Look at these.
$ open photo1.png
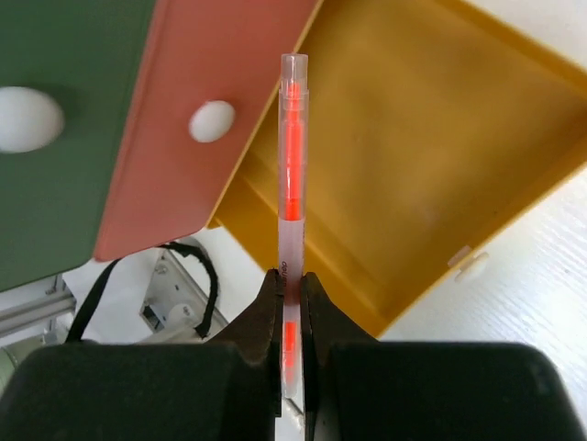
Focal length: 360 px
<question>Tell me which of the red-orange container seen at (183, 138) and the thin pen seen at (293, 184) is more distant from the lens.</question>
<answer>The red-orange container</answer>
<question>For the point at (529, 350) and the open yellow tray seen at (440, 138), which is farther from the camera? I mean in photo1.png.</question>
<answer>The open yellow tray seen at (440, 138)</answer>
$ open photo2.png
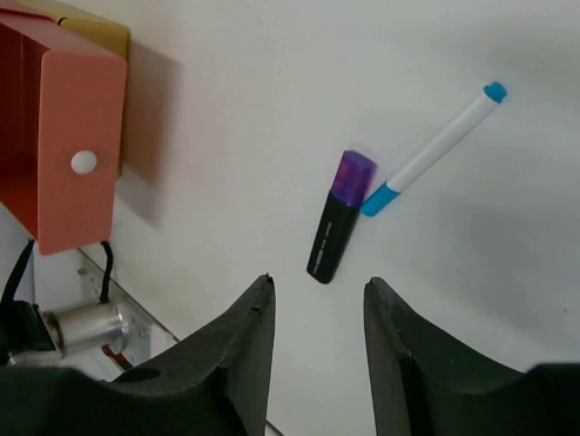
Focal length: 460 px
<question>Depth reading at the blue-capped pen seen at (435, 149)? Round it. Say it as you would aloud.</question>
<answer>Twenty-eight centimetres</answer>
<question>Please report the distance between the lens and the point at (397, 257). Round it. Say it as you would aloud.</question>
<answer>Thirty-two centimetres</answer>
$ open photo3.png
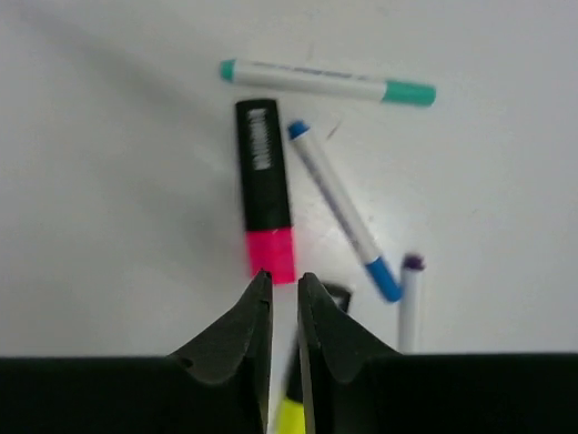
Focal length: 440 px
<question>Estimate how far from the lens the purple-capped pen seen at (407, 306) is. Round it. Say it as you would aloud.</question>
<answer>Twenty-seven centimetres</answer>
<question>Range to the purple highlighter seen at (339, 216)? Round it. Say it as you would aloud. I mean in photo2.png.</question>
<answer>Thirty-three centimetres</answer>
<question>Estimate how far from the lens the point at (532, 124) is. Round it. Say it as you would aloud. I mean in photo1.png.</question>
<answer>Eighteen centimetres</answer>
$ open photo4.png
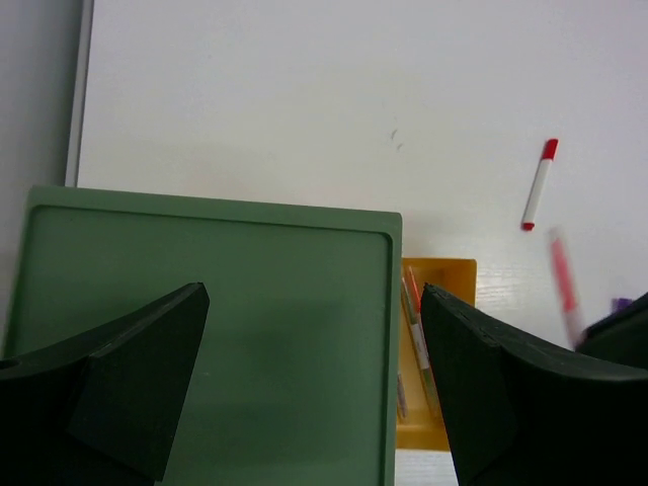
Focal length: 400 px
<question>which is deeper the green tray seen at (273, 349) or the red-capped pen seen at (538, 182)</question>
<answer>The red-capped pen</answer>
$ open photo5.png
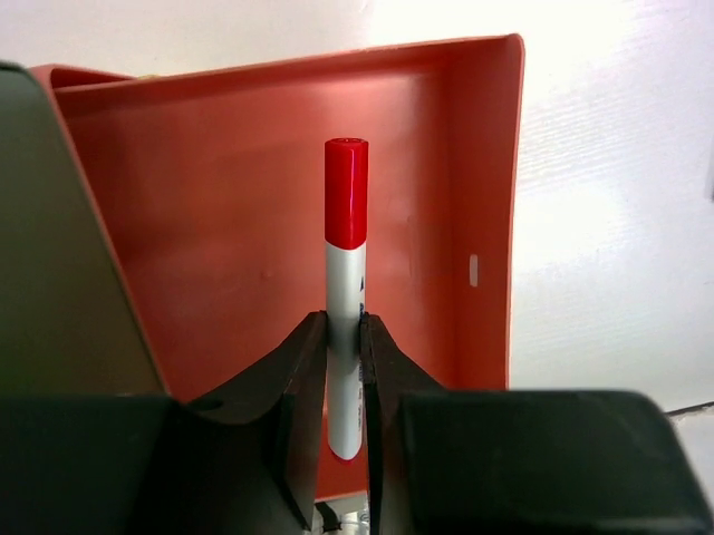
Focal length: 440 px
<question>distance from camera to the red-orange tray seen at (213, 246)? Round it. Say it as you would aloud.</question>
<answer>Twenty-one centimetres</answer>
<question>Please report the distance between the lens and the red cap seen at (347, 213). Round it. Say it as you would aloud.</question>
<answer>Twelve centimetres</answer>
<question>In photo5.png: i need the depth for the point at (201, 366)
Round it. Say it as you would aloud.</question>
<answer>Twenty-three centimetres</answer>
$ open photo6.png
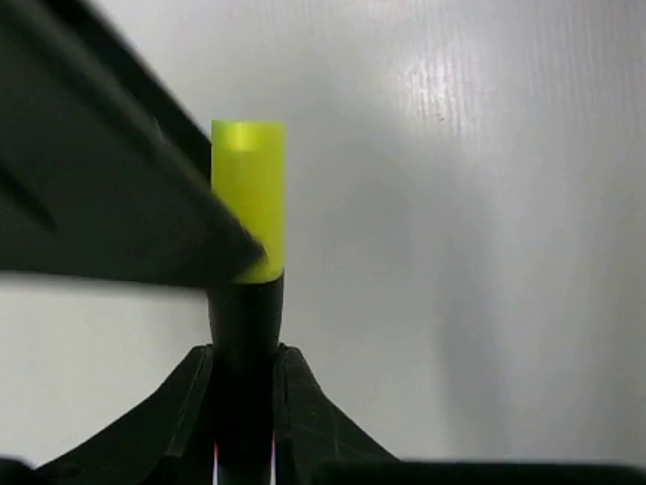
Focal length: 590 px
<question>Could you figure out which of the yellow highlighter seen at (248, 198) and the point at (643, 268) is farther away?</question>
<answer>The point at (643, 268)</answer>
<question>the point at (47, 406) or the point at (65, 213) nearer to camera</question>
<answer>The point at (65, 213)</answer>
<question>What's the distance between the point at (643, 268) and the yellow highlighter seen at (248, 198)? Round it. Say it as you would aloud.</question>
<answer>Thirty centimetres</answer>
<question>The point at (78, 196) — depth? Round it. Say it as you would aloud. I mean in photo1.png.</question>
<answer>Fourteen centimetres</answer>
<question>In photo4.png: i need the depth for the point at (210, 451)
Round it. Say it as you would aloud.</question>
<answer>Twenty centimetres</answer>
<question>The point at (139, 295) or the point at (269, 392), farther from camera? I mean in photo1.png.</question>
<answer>The point at (139, 295)</answer>
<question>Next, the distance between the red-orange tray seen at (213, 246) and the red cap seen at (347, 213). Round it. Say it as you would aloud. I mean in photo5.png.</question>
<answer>Eleven centimetres</answer>
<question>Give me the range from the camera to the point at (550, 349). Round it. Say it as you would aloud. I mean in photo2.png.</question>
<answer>Twenty-five centimetres</answer>
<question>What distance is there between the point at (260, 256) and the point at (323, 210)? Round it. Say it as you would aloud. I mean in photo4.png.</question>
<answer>Four centimetres</answer>
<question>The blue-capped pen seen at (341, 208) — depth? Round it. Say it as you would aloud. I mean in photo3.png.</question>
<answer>Twenty-six centimetres</answer>
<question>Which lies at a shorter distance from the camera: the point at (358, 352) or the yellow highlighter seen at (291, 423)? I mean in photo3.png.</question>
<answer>The point at (358, 352)</answer>
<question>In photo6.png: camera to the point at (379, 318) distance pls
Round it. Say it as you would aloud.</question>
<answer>Thirty-nine centimetres</answer>
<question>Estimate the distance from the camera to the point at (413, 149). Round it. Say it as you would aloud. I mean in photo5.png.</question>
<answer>Twenty centimetres</answer>
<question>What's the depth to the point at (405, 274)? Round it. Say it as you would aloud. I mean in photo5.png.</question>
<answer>Twenty-two centimetres</answer>
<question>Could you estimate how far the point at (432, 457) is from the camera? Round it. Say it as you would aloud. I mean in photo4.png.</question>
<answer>Forty-two centimetres</answer>
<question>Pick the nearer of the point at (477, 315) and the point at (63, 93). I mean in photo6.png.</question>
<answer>The point at (63, 93)</answer>
